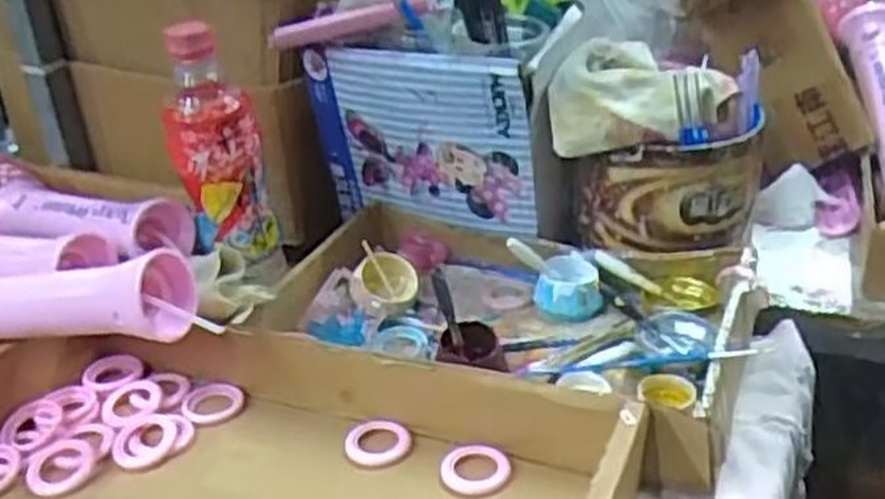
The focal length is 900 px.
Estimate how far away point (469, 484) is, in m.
0.486
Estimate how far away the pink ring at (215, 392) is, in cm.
55.7
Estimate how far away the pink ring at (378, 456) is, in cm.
51.6
